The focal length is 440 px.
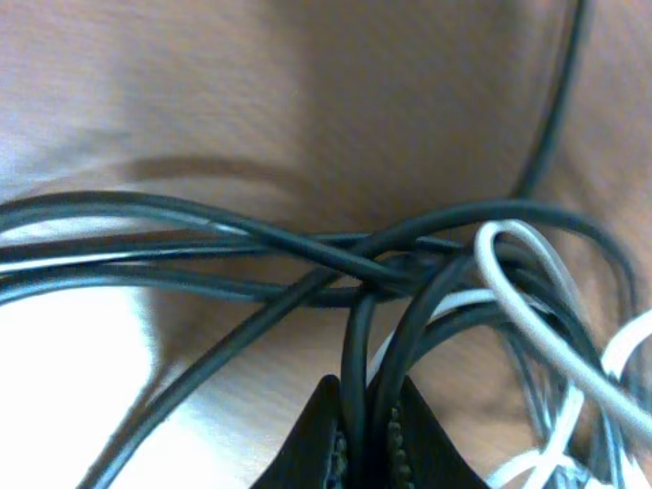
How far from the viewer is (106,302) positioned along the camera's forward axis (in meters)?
0.101

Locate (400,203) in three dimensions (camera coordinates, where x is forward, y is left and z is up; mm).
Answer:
(115, -20, 11)

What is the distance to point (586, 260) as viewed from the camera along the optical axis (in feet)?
0.447

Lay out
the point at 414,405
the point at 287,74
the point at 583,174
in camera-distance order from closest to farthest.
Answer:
the point at 414,405 → the point at 287,74 → the point at 583,174

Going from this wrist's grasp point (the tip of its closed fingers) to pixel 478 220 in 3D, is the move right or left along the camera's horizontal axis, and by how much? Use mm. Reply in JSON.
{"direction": "right", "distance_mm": 33}

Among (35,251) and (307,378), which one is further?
(307,378)

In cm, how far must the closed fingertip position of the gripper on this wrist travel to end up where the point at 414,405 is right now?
2.1

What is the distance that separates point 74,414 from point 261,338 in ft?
0.144

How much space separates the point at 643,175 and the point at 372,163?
97 mm

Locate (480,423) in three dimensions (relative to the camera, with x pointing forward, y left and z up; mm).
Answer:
(136, -49, -57)

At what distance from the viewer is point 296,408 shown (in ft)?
0.388

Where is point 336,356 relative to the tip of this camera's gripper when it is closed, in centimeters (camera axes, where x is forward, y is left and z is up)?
(2.3, 0.5, 0.4)

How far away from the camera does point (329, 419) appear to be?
0.241 feet

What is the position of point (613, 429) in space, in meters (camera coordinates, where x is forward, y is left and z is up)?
(0.151, -0.105, -0.068)

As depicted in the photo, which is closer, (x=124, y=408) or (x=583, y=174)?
(x=124, y=408)

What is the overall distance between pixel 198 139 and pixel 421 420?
0.073m

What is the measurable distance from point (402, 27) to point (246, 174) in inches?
2.06

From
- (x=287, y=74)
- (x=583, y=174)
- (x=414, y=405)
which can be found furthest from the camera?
(x=583, y=174)

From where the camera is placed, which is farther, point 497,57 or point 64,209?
point 497,57

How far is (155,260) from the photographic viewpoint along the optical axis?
10.1 centimetres

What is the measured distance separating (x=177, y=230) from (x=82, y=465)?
2.34 inches

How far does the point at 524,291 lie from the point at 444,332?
0.092 feet

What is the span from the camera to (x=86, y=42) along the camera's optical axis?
91 mm

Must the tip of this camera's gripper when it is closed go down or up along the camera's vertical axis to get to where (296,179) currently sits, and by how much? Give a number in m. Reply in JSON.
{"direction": "up", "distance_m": 0.049}

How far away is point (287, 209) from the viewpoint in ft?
0.353

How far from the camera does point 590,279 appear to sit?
13.8cm

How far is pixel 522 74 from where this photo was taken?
0.118 m
